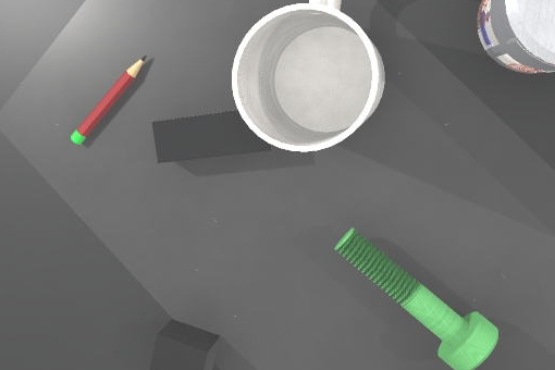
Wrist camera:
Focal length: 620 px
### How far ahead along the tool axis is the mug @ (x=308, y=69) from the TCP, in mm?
Approx. 295 millimeters.

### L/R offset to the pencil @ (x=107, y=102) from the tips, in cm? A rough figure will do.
It's 9 centimeters to the left.

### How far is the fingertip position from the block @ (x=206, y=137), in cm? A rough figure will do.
That's about 32 centimeters.

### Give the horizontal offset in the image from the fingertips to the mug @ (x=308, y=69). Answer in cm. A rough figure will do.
Roughly 5 centimeters to the right for the mug @ (x=308, y=69).

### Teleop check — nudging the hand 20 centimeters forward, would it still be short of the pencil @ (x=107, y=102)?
Yes

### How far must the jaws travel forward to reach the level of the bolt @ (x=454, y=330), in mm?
That'd be 164 millimeters.

